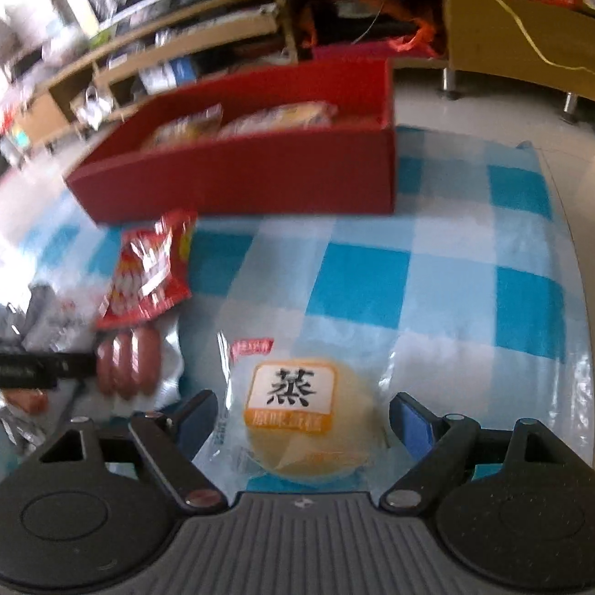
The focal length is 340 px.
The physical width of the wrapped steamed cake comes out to five centimetres.
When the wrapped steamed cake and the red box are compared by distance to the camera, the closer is the wrapped steamed cake.
